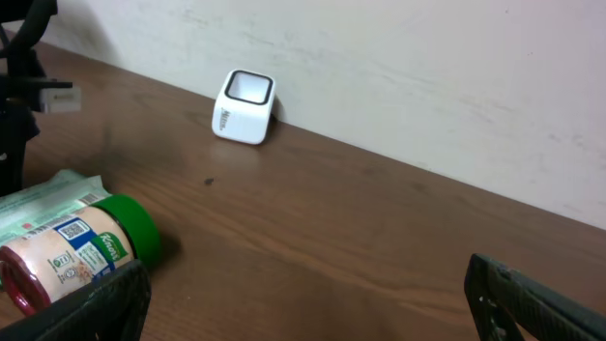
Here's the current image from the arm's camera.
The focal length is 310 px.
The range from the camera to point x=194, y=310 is 25.5 cm.
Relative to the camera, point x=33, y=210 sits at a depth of 27.9 cm.
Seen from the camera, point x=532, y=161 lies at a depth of 54.4 cm.
